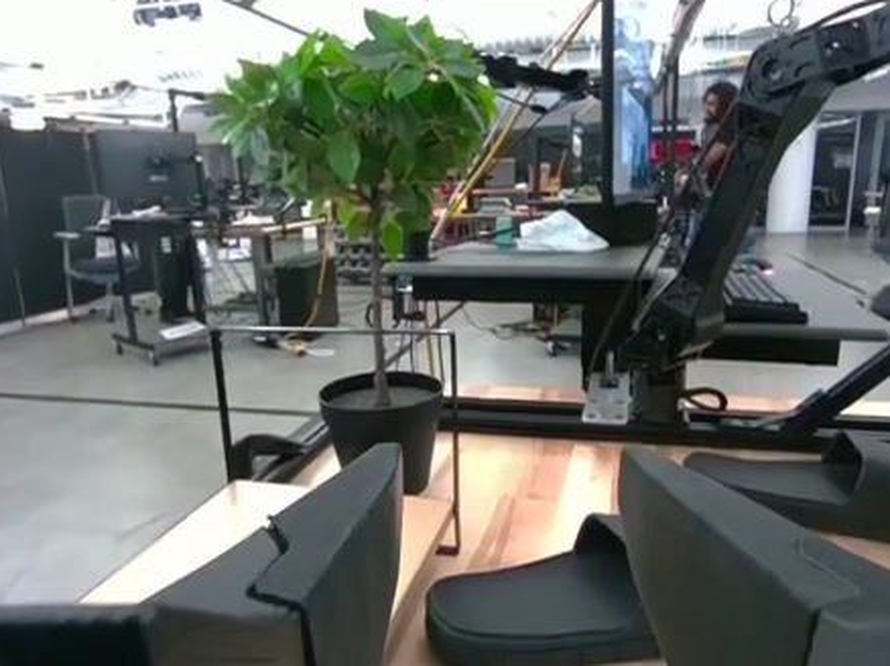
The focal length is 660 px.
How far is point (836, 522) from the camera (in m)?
0.542
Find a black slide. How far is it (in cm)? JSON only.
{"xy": [882, 494], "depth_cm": 52.5}
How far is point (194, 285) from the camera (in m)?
4.886
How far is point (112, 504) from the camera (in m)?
2.600
